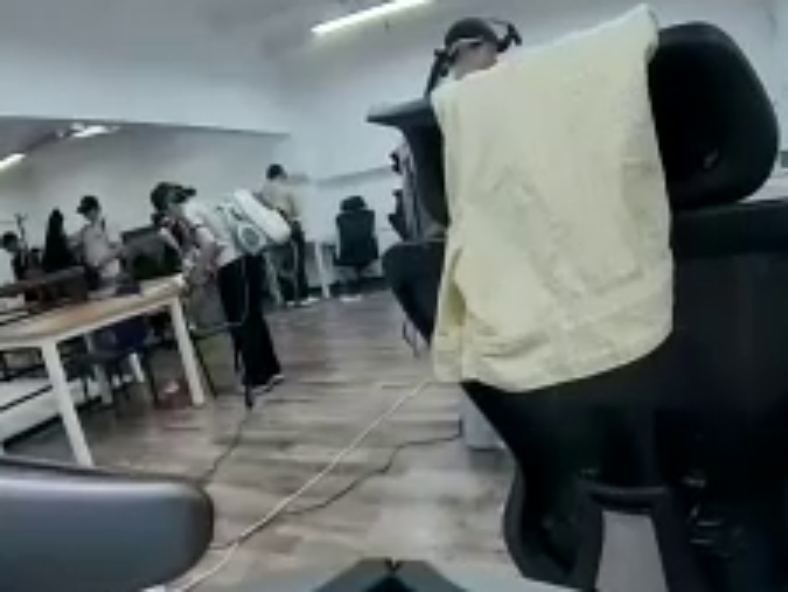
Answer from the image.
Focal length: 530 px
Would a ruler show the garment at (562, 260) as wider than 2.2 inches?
yes
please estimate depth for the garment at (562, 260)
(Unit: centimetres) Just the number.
28.5
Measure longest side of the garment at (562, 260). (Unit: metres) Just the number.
0.194
